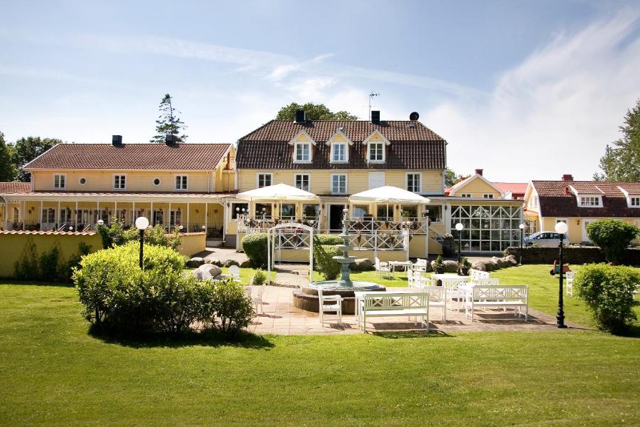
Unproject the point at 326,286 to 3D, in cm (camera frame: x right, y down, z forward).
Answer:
(18, 193, 1292)

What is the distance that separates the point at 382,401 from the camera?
651 cm

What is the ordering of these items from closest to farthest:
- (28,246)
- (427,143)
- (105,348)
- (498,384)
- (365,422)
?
(365,422)
(498,384)
(105,348)
(28,246)
(427,143)

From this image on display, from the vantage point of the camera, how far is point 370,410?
624cm

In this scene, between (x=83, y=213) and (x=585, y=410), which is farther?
(x=83, y=213)

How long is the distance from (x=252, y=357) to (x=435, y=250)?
21152 millimetres

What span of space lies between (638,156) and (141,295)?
54262mm

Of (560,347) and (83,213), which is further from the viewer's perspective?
(83,213)

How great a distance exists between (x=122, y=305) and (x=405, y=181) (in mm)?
24240

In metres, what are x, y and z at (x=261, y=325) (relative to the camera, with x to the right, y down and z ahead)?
(-1.25, 2.40, 10.53)

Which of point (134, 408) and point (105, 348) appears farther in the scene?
point (105, 348)

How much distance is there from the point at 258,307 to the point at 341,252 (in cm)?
726

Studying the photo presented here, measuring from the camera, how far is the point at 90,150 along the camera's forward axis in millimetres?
37612

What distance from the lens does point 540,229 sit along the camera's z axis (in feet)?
136

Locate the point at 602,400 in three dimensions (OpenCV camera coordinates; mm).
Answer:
(3822, 2534, 6479)

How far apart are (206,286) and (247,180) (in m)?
22.8

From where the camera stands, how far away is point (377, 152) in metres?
31.5

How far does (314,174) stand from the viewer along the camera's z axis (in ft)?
103

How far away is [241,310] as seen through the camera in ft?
30.1

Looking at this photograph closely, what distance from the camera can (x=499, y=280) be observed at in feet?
61.5

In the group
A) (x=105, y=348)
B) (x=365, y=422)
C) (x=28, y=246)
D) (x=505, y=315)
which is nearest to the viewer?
(x=365, y=422)

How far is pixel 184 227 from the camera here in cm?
3498

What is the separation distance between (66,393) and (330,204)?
24574 mm
